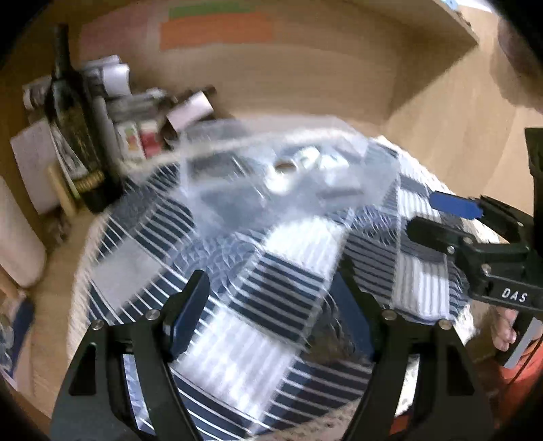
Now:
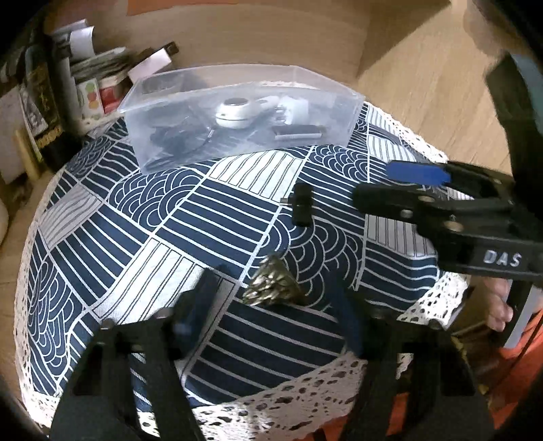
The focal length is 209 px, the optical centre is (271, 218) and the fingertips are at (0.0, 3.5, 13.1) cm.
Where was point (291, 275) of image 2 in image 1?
[336, 338]
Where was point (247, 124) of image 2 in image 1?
[294, 188]
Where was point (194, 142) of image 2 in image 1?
[247, 210]
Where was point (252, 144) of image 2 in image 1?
[300, 211]
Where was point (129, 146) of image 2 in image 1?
[178, 201]
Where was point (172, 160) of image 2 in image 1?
[228, 226]
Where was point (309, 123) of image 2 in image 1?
[348, 186]
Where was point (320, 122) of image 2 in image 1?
[358, 184]
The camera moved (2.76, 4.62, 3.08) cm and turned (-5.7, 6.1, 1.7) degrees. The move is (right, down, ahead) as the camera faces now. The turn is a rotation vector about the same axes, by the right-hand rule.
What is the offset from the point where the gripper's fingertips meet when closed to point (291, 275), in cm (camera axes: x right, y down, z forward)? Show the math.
Match in image 1: (336, 338)
Lens distortion: too large to triangulate
Depth by eye ~ 11.4 cm
Right of the camera = (x - centre x) * depth / focal length = (291 - 271) * 11.4 / 209 = 1.1 cm
Down from the camera = (y - centre y) * depth / focal length = (275 - 218) * 11.4 / 209 = 3.1 cm
Offset = (right, down, depth) - fingertips = (1.1, 3.1, 11.4) - (0.0, 3.5, 13.1) = (1.1, -0.4, -1.7) cm
Between the fingers? yes
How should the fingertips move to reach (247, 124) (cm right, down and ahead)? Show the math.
Match in image 1: (294, 188)
Lens distortion: too large to triangulate
Depth by eye ~ 18.0 cm
Right of the camera ~ -2.2 cm
Down from the camera ~ -8.8 cm
Offset = (right, down, depth) - fingertips = (-2.2, -8.8, 18.0) - (0.0, 3.5, 13.1) = (-2.2, -12.3, 4.9) cm
Between the fingers? no
